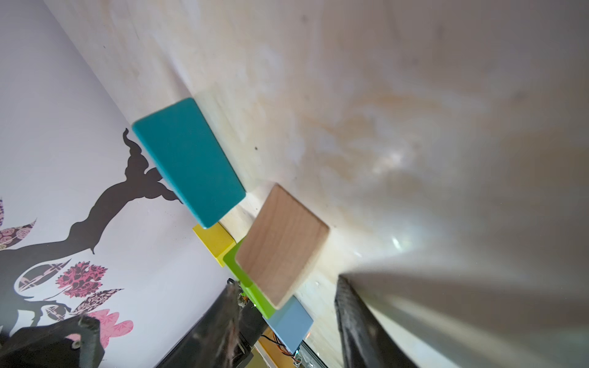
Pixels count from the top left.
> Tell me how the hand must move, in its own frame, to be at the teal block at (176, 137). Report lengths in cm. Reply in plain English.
5.3 centimetres left, 6.0 centimetres up and 3.2 centimetres forward in the hand's frame.
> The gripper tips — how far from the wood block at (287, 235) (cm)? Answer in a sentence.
I estimate 3.0 centimetres.
